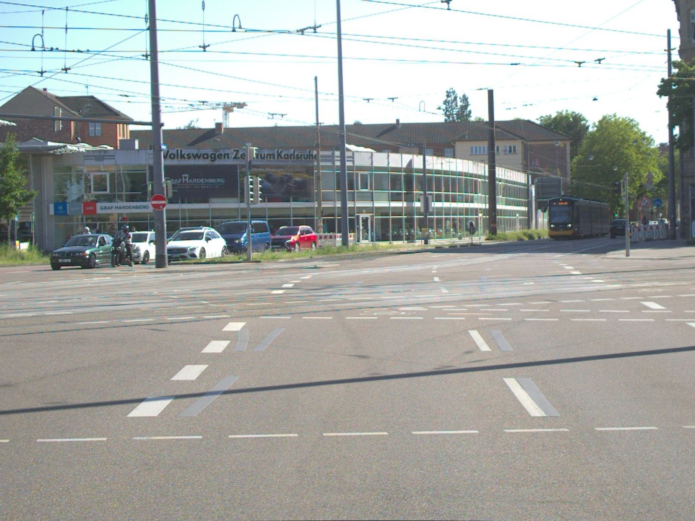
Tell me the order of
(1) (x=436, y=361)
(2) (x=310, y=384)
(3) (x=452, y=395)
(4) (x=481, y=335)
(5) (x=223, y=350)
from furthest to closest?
(4) (x=481, y=335) > (5) (x=223, y=350) > (1) (x=436, y=361) > (2) (x=310, y=384) > (3) (x=452, y=395)

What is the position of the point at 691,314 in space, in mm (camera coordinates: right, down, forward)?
(5561, 878, 23978)

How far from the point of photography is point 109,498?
8.58 m

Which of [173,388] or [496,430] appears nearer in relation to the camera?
[496,430]

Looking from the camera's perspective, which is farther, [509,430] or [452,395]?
[452,395]

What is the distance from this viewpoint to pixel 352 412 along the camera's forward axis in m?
12.6

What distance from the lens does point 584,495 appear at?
8609 mm

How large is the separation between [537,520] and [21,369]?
9.54 metres

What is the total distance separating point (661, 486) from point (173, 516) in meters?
3.00

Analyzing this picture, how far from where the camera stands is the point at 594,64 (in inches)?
1504

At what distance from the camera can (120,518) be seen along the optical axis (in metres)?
7.94

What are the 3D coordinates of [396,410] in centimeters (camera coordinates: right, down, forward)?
(42, 128, 1278)

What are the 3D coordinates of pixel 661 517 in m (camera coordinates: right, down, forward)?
(1.70, 1.38, 8.02)

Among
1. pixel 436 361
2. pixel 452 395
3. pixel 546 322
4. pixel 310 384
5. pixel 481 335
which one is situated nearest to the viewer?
pixel 452 395

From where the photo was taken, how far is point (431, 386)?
14568 millimetres

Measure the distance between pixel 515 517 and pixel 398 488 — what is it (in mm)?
1048

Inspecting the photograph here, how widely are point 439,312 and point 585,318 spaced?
2.42 meters

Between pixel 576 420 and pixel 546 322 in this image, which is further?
pixel 546 322

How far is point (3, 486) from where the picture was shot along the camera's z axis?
29.8 ft

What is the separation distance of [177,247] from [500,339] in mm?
36421

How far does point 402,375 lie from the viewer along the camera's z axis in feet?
51.1

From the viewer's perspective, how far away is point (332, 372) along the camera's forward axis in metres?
15.9

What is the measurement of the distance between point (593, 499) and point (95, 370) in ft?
28.8
